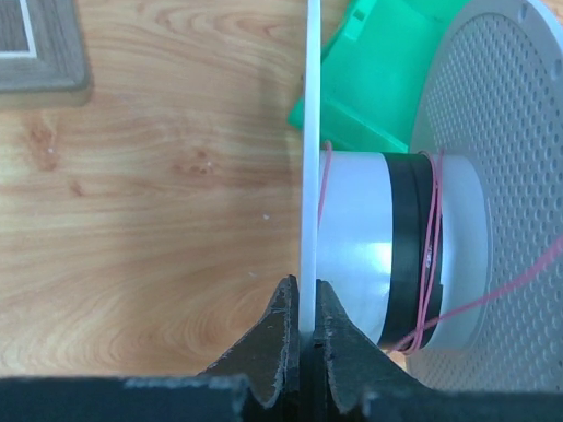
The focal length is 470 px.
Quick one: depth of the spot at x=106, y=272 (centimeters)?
28.0 centimeters
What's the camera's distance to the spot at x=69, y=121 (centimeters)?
29.0 centimeters
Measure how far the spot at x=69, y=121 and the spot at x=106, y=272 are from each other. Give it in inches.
3.6 inches
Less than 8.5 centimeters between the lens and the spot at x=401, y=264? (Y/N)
N
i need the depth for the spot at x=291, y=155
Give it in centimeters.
33.9 centimeters
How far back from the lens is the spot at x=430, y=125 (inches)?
8.3 inches
